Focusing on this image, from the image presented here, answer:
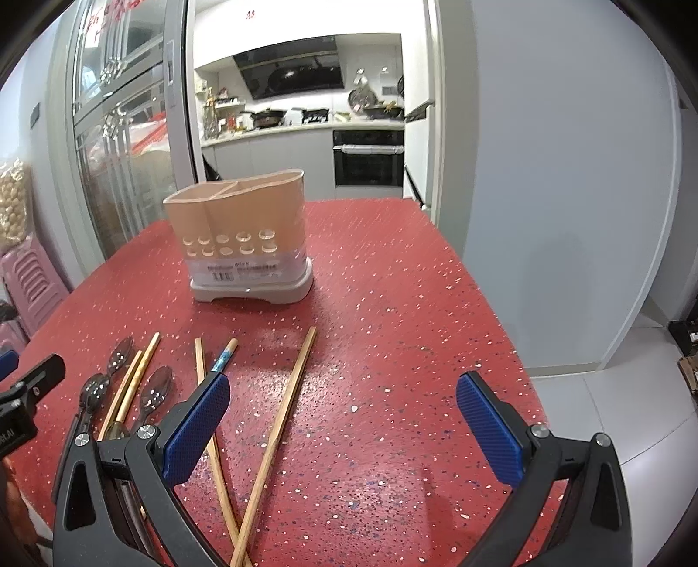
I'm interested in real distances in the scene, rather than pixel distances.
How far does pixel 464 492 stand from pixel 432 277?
0.253 metres

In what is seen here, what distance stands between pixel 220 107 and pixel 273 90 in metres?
0.526

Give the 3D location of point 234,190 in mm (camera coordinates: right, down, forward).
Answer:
(-121, -121, 270)

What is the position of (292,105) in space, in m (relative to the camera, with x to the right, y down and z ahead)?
(-0.453, -1.763, 1.971)

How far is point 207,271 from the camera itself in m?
0.277

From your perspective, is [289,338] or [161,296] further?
[161,296]

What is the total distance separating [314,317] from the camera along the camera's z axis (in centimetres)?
27.3

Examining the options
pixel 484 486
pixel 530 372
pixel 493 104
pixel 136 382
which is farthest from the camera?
pixel 530 372

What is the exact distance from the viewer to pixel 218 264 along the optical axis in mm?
269

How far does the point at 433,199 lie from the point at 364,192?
151.6 cm

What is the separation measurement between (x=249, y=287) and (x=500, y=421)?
0.269 metres

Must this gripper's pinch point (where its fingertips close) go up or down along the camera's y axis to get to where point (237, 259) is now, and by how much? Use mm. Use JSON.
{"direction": "up", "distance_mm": 77}

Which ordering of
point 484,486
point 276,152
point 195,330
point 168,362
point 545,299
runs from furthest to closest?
point 276,152
point 545,299
point 195,330
point 168,362
point 484,486

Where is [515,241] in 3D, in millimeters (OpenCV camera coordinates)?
(398, -130, 515)

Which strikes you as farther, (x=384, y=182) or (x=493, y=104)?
(x=384, y=182)

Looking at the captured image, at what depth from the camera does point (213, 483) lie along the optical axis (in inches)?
5.23

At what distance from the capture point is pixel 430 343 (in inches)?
9.26

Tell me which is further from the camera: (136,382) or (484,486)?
(136,382)

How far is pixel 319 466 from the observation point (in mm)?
149

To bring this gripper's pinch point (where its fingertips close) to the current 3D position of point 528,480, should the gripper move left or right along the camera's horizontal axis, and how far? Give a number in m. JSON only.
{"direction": "right", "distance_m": 0.045}

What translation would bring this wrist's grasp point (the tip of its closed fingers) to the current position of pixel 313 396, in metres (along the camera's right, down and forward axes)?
(-0.023, 0.039, 0.066)

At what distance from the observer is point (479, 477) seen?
0.425ft

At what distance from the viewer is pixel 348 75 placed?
1753 mm

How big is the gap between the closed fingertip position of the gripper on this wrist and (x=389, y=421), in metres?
0.075

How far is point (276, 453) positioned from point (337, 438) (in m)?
0.043

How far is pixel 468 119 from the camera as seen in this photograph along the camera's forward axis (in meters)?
0.387

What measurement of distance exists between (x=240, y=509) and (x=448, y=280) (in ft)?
1.037
